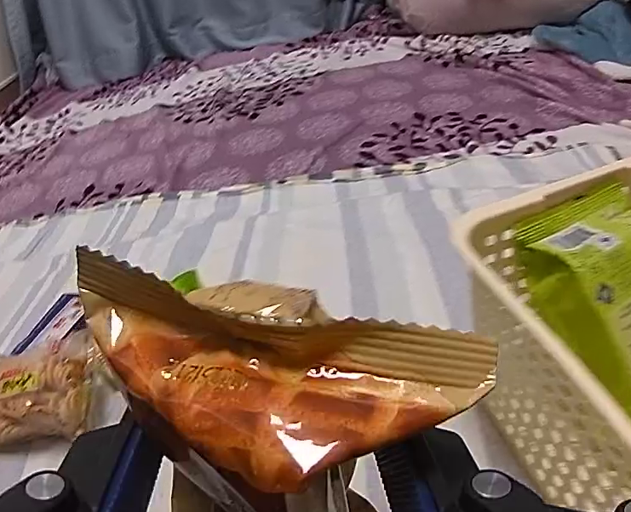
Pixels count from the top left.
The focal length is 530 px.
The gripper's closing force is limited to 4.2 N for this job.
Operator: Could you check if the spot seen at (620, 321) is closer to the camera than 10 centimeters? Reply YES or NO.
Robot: NO
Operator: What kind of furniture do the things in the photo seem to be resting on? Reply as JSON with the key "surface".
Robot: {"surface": "bed"}
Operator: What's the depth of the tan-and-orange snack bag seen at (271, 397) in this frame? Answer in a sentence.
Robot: From the lens, the tan-and-orange snack bag seen at (271, 397) is about 8 centimeters away.
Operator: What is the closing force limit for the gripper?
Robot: 4.2 N
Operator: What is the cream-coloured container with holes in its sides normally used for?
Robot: It is normally used for holding or storing loose items.
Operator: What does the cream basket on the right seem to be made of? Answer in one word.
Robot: Plastic
